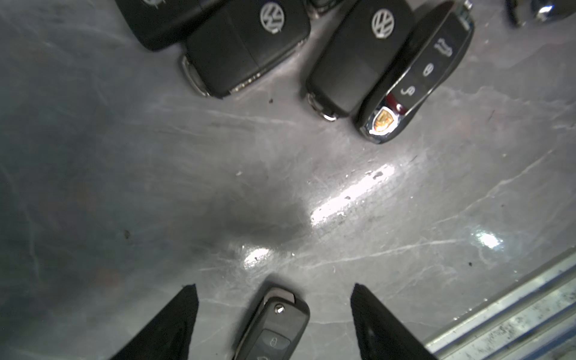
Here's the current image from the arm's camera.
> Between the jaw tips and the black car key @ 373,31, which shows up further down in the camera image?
the jaw tips
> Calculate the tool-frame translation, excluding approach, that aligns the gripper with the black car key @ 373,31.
0.050 m right and 0.106 m up
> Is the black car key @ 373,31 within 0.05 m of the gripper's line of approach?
no
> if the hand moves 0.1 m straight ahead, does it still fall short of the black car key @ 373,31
no
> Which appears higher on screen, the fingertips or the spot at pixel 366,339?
the fingertips
